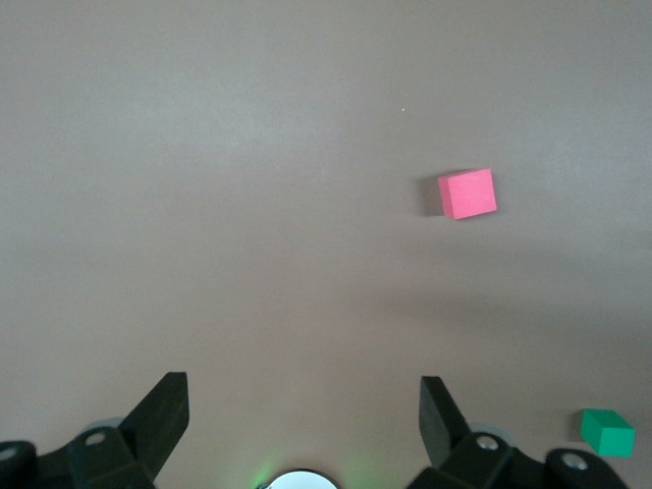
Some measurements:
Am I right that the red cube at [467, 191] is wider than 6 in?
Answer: no
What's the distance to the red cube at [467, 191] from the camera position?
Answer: approx. 54.3 cm
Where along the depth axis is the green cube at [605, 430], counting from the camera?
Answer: approx. 60.8 cm
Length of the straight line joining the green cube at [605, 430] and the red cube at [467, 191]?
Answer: approx. 43.9 cm
